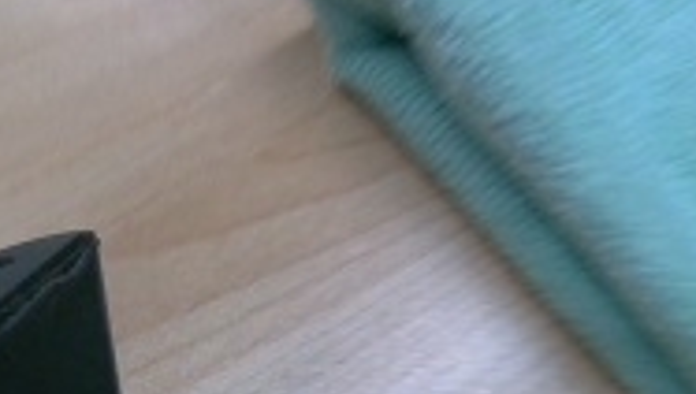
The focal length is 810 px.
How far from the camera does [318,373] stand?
4.82 inches

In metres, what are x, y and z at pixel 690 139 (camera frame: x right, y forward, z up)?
(0.053, 0.122, 0.009)

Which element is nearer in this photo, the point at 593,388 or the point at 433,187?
the point at 593,388

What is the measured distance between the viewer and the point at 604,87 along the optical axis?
0.400 ft

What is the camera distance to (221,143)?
5.71 inches

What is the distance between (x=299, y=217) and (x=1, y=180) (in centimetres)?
5.0

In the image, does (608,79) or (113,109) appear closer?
(608,79)

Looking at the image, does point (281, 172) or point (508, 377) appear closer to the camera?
point (508, 377)

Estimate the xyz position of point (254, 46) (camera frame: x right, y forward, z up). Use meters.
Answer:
(-0.017, 0.156, 0.027)

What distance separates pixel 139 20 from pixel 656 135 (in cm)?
9.7

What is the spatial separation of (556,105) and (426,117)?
1.10 inches

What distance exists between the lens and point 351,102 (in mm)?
148

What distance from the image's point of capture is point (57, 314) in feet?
0.263

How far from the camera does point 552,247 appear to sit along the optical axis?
128 millimetres

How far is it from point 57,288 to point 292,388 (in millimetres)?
50

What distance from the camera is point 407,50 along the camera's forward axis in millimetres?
145

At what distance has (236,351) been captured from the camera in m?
0.125

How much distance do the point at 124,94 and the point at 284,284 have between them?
4.8 centimetres

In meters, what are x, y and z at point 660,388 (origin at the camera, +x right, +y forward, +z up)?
(0.048, 0.116, -0.029)

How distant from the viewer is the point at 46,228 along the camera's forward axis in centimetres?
13.8
